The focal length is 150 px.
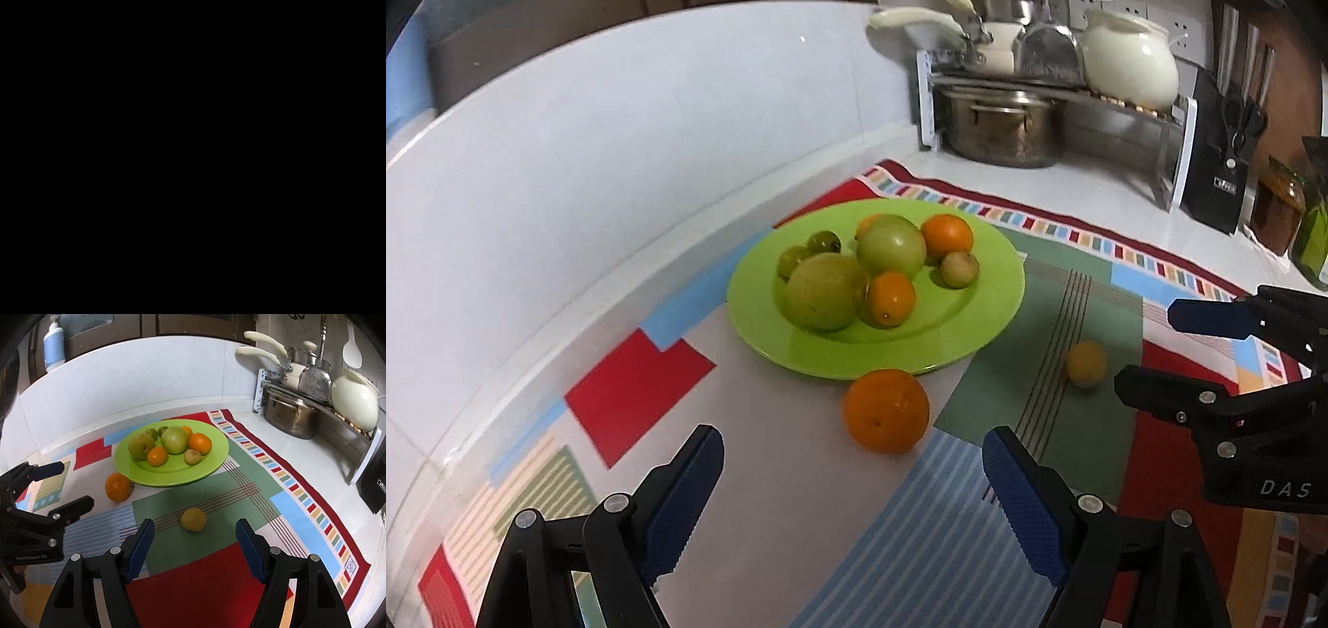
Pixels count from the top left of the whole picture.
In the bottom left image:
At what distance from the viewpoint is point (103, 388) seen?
0.254 meters

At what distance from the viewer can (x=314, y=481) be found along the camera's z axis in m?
0.229

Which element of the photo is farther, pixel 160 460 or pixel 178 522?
pixel 160 460

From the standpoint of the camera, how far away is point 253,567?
0.073 metres

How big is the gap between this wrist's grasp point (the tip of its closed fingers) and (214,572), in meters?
0.065

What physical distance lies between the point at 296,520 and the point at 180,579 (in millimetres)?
174

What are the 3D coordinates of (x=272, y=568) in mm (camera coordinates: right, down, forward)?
(42, 48, 63)

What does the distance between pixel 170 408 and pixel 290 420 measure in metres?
0.336

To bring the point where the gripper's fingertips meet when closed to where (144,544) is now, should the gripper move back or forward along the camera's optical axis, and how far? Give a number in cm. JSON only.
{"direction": "back", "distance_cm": 3.9}

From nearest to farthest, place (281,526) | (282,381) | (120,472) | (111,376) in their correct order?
(281,526)
(120,472)
(111,376)
(282,381)

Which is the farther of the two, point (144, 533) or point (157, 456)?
point (157, 456)

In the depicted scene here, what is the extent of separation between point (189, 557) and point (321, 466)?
1.176 feet

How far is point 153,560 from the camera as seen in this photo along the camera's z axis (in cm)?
14.6

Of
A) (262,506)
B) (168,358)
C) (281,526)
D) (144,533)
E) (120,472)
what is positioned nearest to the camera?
(144,533)

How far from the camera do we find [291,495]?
20.6cm

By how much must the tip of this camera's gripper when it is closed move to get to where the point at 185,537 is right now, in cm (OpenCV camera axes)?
(-1.2, 3.1, 3.7)

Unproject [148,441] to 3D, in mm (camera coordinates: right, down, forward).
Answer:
(-79, -65, 240)

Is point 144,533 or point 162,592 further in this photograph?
point 162,592

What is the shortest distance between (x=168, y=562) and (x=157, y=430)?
0.919 ft

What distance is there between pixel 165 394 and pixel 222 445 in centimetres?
21.8

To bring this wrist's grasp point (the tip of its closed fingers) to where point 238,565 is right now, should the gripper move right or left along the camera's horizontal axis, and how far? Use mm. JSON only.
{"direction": "right", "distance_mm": 46}

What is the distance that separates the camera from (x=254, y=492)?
213mm

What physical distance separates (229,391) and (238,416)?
0.089 meters

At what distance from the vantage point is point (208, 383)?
360mm

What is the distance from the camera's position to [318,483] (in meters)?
0.226

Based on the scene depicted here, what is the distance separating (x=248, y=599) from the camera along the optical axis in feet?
0.363

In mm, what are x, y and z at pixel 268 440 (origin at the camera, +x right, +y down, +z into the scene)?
(184, -98, 329)
